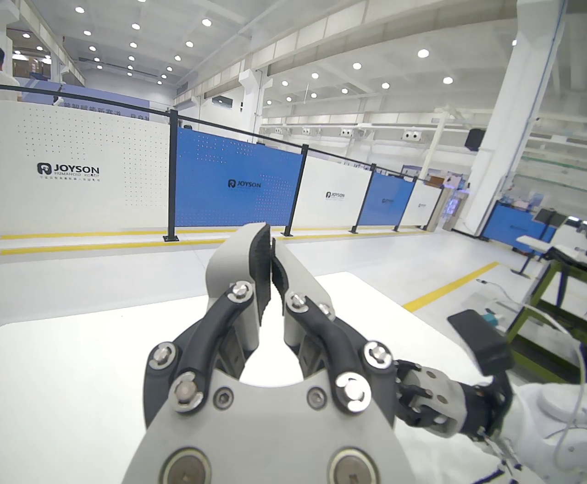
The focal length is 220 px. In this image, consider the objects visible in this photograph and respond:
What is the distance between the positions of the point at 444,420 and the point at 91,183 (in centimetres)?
235.1

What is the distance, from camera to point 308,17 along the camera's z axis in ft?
15.003

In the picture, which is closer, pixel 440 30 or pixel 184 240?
pixel 184 240

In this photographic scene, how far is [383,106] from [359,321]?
8382 millimetres

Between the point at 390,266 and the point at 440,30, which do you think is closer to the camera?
the point at 390,266

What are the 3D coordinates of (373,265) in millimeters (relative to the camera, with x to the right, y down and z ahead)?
(1205, 262, 2735)

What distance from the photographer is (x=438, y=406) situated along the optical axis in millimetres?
235

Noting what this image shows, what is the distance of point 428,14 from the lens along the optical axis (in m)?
3.787

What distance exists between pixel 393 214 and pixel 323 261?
2.640 meters

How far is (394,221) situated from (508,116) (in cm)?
342.3

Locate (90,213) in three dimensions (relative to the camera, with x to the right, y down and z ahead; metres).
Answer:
(-1.605, -0.265, 1.806)

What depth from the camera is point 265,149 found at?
2279 mm

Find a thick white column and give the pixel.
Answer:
(513,115)

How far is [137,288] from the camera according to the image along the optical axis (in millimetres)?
1496

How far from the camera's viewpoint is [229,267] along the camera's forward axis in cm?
12.1

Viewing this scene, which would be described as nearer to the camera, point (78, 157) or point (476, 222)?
point (78, 157)

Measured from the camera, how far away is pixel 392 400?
7.3 centimetres

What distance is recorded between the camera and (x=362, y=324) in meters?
0.580
